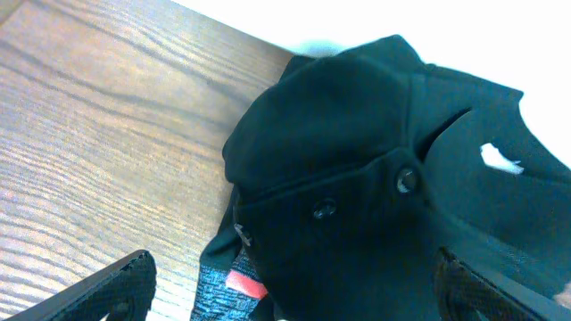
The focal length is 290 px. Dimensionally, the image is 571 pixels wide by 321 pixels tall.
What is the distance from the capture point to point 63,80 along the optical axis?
29.2 cm

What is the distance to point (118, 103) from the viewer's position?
0.29 metres

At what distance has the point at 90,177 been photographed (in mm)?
269

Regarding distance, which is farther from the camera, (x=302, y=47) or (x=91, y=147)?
(x=302, y=47)

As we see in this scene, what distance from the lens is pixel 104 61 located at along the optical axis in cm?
30.5

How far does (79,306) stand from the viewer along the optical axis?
62 mm

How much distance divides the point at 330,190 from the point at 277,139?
4.4 centimetres

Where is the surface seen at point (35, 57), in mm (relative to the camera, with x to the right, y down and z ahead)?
(-258, -106, 294)

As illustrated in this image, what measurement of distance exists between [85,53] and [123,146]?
11.6cm

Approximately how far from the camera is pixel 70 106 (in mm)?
285

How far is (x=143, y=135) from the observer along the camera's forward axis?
0.29 metres

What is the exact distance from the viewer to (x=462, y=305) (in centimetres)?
8.1

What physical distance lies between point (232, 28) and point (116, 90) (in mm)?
147

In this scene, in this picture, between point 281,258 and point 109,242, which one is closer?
point 281,258

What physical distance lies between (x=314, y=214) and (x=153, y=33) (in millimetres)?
290

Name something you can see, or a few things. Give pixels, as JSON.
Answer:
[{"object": "clothes", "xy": [357, 179]}]

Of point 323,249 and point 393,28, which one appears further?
point 393,28

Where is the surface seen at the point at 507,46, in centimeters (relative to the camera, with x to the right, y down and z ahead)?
(18.2, -9.5, 23.8)
